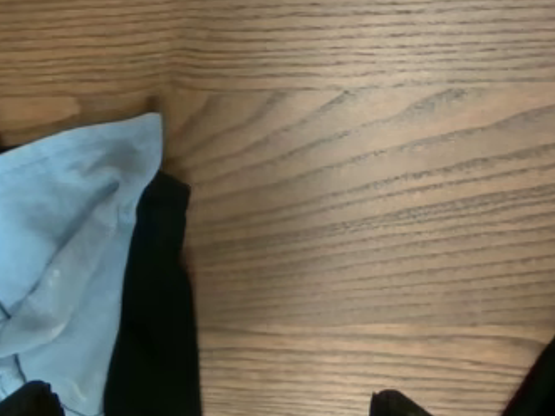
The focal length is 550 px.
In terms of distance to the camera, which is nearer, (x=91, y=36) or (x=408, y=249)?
(x=91, y=36)

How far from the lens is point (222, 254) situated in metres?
0.281

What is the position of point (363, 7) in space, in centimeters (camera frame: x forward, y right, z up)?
(26.2, 3.9, 9.4)

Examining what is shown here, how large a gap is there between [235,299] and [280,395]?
59 millimetres

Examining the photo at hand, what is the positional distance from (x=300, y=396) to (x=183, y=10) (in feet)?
0.682

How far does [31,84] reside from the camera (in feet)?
0.864

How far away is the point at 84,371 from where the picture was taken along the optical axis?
27.1 cm

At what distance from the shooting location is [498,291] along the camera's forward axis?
288 millimetres

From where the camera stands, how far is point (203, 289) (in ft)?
0.932

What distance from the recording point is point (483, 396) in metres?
0.298

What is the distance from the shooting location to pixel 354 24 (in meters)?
0.263

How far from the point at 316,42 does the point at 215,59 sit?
0.159 feet

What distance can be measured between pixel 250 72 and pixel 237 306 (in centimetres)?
11.9

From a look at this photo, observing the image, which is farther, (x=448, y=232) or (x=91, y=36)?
(x=448, y=232)

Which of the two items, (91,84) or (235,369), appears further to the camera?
(235,369)

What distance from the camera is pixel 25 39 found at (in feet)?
0.851

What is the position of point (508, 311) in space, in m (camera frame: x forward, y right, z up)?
(0.290, 0.116, -0.052)

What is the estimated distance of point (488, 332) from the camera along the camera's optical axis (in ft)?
0.957

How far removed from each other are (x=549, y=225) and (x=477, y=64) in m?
0.087

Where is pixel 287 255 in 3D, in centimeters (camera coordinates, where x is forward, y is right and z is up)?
(28.2, 0.4, -2.5)

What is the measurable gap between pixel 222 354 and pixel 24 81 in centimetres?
17.5
